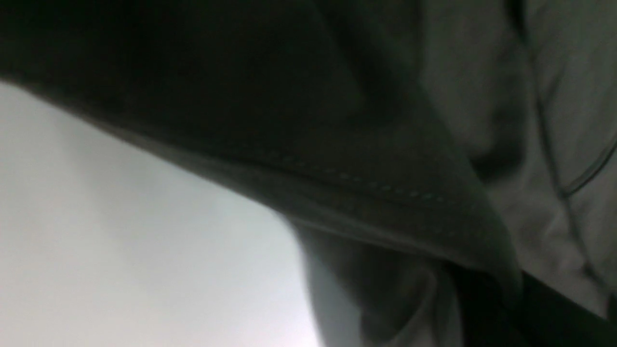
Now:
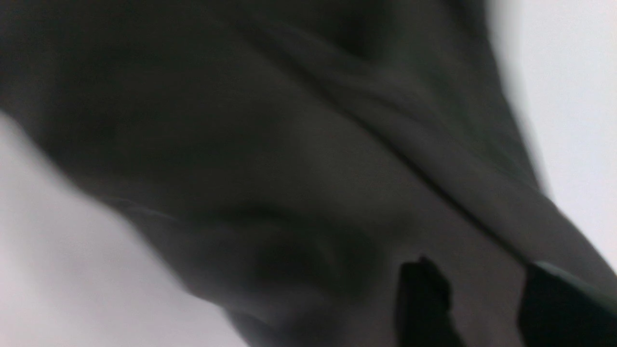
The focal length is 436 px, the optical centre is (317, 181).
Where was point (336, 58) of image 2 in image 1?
out of view
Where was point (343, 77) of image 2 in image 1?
out of view
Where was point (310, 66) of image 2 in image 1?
out of view
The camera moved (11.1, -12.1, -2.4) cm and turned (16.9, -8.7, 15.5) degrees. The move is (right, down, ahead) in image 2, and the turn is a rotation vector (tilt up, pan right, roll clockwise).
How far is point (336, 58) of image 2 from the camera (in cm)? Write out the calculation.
Same point in image 1: out of view, so can't triangulate
Depth ≈ 20.5 cm
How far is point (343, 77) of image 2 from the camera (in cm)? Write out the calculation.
Same point in image 1: out of view, so can't triangulate
Depth ≈ 20.7 cm
